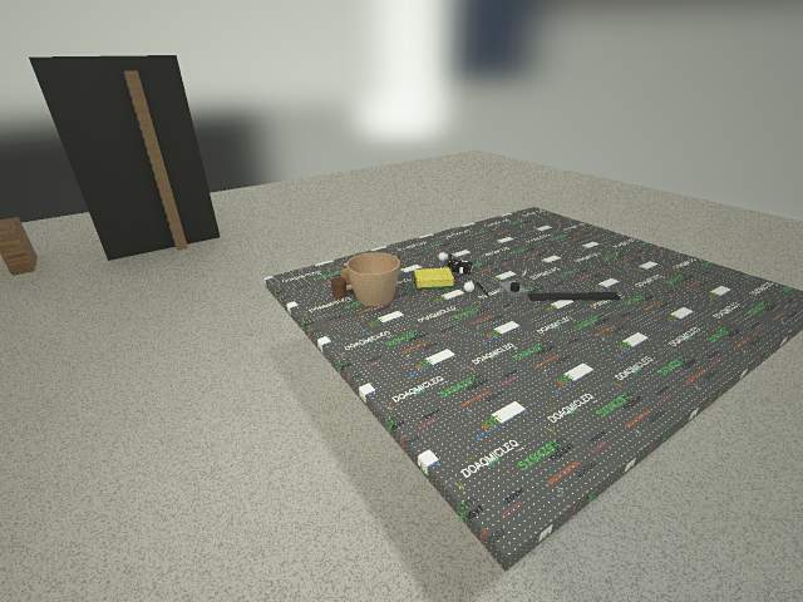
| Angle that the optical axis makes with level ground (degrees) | 30 degrees |
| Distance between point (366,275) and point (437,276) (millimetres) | 213 millimeters |
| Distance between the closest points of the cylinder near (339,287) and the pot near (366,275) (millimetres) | 16 millimeters |
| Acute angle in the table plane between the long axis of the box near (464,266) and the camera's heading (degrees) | 64 degrees |
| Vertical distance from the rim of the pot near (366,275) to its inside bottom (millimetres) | 86 millimeters |
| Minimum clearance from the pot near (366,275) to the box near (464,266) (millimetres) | 183 millimeters |
